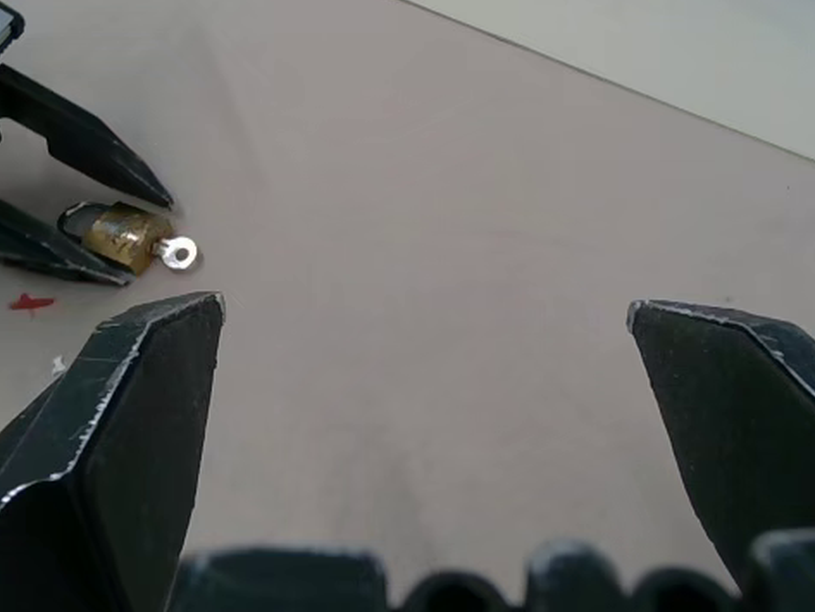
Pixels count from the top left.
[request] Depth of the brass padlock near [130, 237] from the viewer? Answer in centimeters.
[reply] Depth: 22.8 cm.
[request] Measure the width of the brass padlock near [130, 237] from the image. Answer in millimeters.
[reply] Probably around 20 mm.
